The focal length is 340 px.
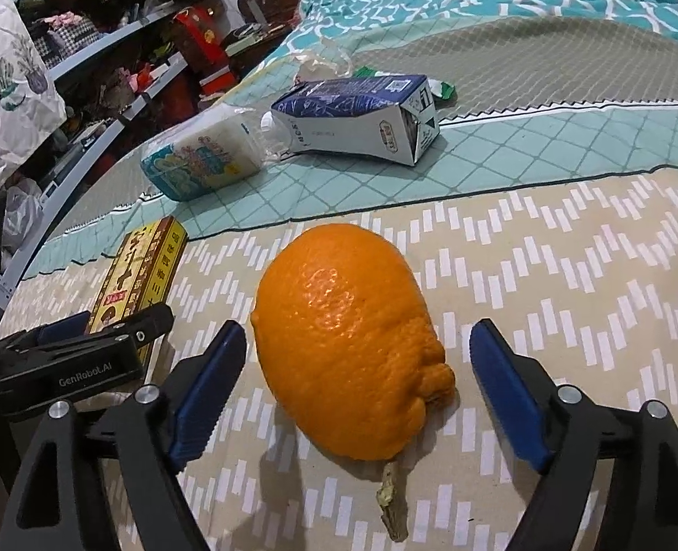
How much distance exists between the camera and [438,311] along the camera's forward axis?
0.451ft

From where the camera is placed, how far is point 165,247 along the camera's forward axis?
0.22 m

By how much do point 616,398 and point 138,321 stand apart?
21.9cm

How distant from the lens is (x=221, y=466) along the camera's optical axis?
12.8cm

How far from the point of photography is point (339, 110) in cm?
19.5

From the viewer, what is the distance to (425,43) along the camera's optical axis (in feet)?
1.14

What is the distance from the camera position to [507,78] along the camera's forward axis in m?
0.24

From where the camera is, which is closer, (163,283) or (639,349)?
(639,349)

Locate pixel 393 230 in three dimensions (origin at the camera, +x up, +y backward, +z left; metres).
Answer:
(0.023, -0.174, -0.028)

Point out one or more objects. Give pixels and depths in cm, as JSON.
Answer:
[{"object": "orange", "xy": [347, 345], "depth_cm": 9.6}]

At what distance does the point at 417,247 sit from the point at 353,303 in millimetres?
73

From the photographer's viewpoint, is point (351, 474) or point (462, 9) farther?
point (462, 9)

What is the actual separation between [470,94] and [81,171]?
1223mm

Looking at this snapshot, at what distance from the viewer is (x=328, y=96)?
20.0 centimetres

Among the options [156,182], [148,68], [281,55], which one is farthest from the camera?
[148,68]

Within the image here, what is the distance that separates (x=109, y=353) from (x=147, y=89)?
5.400 feet

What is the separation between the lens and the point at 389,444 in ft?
0.31

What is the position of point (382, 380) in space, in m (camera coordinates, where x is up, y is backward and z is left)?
(-0.030, -0.093, -0.012)
